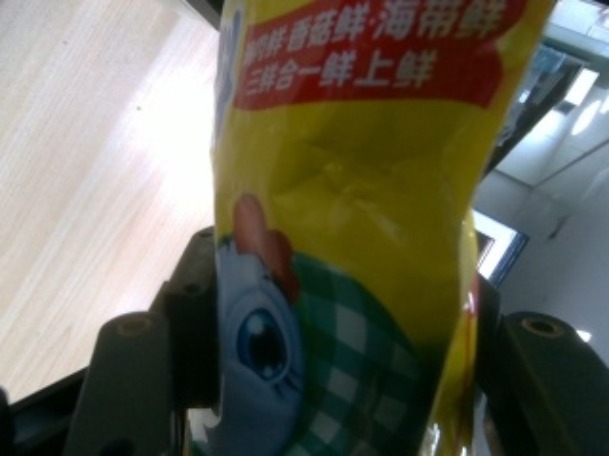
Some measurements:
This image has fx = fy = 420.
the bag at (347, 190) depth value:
5.8 cm.
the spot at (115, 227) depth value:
28.2 cm.
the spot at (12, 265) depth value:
21.6 cm.
